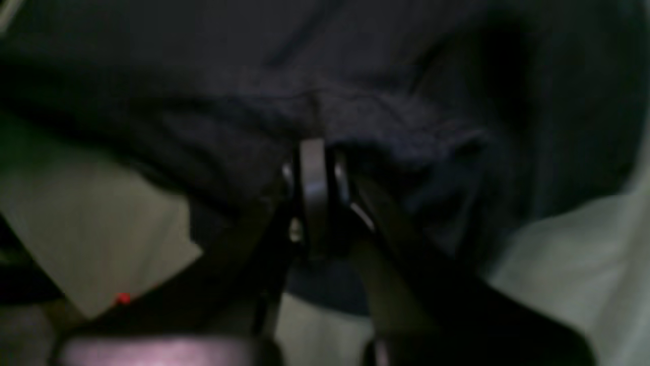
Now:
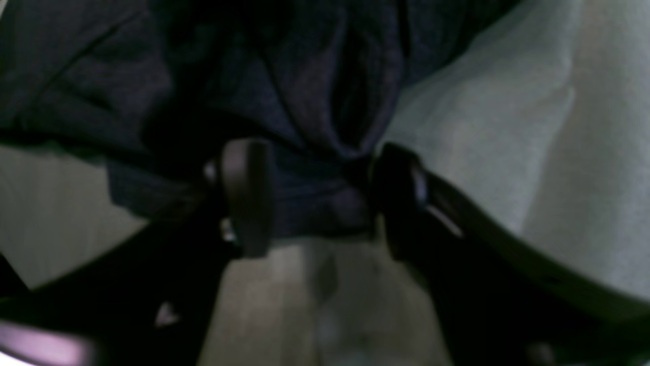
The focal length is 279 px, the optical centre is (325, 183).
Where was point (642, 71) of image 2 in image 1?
out of view
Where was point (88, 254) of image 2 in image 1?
[144, 284]
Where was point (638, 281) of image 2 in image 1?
out of view
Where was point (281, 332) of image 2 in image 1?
out of view
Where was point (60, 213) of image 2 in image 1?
[117, 236]
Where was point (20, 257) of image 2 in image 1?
[59, 265]
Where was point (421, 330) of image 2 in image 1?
out of view
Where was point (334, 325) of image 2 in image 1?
out of view
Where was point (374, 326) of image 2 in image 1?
out of view
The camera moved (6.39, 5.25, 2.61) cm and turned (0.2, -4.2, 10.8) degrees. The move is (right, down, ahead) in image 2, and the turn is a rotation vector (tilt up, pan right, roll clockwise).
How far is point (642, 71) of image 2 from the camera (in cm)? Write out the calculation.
In image 1: out of view, so can't triangulate
Estimated depth ≈ 9.1 cm
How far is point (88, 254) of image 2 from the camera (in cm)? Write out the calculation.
In image 1: (144, 284)
Lens distortion: small
Without the rotation = (144, 284) rotated by (-0.2, 4.2, -10.8) degrees = (192, 310)
Disparity in x = 192 − 88 = 104 px
Pixels from centre = 192 − 325 = -133 px
Depth = (focal length × move right − pixels from centre × move ahead) / disparity = (279 × 6.39 − (-133) × 2.61) / 104 = (1782.81 − (-347.13)) / 104 = 2129.94 / 104 = 20.5 cm
